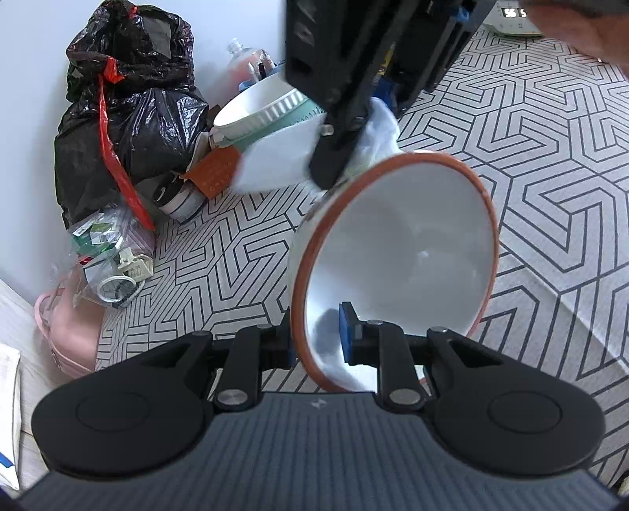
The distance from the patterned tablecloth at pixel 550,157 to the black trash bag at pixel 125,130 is 500 millimetres.
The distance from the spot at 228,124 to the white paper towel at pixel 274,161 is 166 millimetres.
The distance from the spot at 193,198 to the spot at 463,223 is 401 millimetres.
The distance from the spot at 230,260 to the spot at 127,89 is 334 millimetres.
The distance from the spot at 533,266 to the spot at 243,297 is 237 millimetres.
